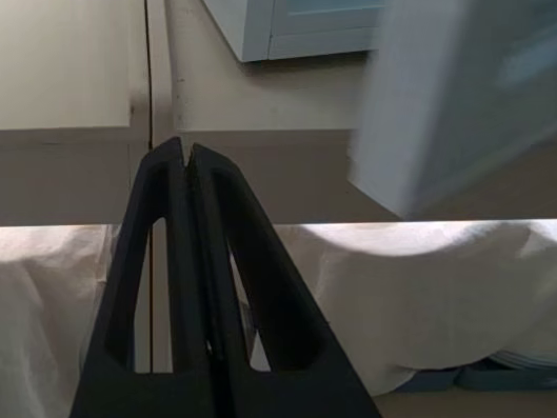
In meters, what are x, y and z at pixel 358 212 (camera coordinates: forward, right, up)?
(0.582, 0.060, -0.003)

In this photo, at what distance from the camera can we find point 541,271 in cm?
84.3

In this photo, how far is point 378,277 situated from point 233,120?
358 millimetres

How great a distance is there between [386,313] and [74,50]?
0.47 meters

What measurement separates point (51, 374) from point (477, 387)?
0.54m

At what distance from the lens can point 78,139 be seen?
19.15 inches

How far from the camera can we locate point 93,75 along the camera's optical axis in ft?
1.76

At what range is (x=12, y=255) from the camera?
0.74 m

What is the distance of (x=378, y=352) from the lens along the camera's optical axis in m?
0.87

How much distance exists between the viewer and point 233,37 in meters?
0.56

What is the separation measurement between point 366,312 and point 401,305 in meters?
0.04

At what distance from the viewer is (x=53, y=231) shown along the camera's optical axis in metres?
0.77

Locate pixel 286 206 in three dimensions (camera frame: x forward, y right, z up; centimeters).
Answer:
(56.5, 0.4, 0.1)

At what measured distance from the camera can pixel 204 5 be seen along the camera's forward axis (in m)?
0.64

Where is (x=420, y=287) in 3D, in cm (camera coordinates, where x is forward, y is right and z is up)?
(83.0, 15.3, -8.9)

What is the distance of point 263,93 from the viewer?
21.42 inches
